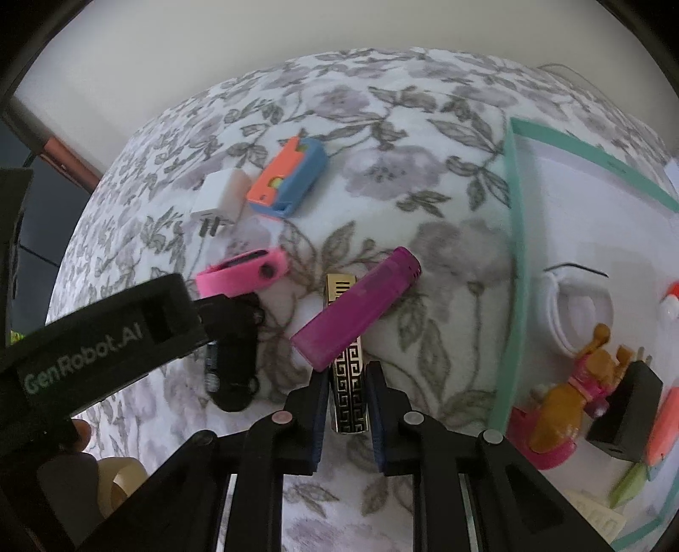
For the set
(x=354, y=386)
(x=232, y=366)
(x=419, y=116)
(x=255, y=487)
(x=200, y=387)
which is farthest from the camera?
(x=419, y=116)

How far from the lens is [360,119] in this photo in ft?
0.65

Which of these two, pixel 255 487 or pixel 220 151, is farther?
pixel 220 151

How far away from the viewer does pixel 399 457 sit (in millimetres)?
64

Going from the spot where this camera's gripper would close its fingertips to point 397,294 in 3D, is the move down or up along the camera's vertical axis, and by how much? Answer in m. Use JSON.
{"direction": "up", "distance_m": 0.039}

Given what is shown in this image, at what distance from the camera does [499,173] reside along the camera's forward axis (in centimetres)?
15.2

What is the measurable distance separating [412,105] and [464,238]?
154mm

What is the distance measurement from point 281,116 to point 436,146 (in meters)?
0.17

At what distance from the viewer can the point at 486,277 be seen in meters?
0.14

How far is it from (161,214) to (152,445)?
243mm

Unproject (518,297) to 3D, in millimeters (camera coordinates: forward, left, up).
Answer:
(107, -85, 1)

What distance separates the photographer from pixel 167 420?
157 millimetres

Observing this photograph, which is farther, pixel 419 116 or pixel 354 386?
pixel 419 116

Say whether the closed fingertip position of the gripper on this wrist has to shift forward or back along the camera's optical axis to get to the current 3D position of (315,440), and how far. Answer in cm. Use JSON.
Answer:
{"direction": "back", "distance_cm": 5.8}

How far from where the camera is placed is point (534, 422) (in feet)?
0.26

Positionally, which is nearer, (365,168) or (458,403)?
(458,403)

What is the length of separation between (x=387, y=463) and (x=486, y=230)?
0.14m

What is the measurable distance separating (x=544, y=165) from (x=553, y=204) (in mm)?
39

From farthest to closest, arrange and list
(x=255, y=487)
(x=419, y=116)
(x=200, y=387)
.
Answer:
(x=419, y=116)
(x=200, y=387)
(x=255, y=487)

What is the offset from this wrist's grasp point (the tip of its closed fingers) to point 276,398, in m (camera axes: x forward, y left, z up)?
(0.015, 0.042, -0.023)

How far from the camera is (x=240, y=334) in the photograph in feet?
0.44

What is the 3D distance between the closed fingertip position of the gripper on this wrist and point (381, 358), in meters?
0.02

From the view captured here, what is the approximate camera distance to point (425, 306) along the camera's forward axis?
0.459ft

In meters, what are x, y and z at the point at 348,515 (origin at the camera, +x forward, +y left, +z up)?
(0.113, -0.002, -0.124)

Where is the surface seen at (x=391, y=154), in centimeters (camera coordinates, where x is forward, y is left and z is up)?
(17.8, -3.6, 11.2)

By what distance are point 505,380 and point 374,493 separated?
0.09 metres

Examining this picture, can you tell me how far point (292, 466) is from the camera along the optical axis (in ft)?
0.21
